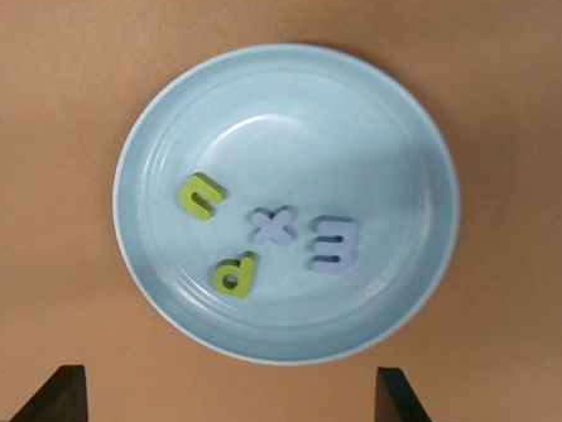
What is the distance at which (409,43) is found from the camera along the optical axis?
0.891ft

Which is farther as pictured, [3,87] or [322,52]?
[3,87]

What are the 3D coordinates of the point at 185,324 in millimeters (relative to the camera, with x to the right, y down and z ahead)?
(-63, 74, 316)

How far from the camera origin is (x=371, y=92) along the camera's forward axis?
267mm

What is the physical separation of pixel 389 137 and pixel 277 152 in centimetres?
6.5

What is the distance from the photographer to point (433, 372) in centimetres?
34.9

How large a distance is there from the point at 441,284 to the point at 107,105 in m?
0.239

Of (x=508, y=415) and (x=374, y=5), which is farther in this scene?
(x=508, y=415)

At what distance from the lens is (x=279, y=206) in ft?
1.000

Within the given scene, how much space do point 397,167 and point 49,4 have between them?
0.721ft

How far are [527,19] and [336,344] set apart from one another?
0.717 feet

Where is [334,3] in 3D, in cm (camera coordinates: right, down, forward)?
(2.9, -11.3, 26.6)

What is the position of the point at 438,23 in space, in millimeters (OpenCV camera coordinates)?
(85, -102, 267)

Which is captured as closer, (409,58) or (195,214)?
(409,58)

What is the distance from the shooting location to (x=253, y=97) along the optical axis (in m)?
0.279

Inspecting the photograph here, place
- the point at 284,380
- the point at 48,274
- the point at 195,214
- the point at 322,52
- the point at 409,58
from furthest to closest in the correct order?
the point at 284,380, the point at 48,274, the point at 195,214, the point at 409,58, the point at 322,52

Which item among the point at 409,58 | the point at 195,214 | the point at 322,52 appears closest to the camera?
the point at 322,52

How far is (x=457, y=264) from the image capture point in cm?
31.8

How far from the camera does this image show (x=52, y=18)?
0.273 metres

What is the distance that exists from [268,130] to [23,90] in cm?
15.1

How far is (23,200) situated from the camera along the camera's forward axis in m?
0.315

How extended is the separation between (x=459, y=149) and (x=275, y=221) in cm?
11.6

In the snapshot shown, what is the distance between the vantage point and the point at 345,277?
31.9 centimetres
